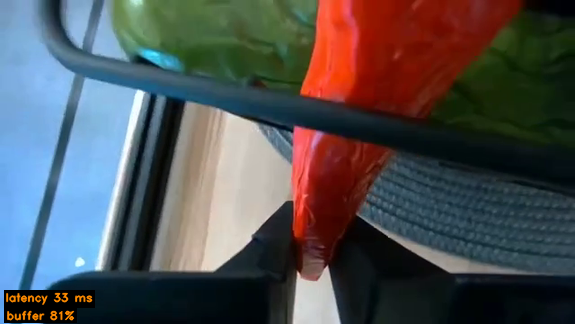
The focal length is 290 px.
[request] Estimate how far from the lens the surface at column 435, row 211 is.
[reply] About 5.8 inches.
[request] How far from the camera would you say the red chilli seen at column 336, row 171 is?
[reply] It's about 2.4 inches away.
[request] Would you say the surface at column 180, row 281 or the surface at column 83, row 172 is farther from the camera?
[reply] The surface at column 83, row 172, it's more distant.
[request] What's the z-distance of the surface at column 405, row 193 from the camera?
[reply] Roughly 6.0 inches from the viewpoint.
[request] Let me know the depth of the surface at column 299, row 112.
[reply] Estimated at 1.9 inches.
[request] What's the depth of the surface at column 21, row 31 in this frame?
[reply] Somewhere near 64.7 inches.
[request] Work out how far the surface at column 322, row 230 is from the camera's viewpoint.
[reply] Around 2.9 inches.
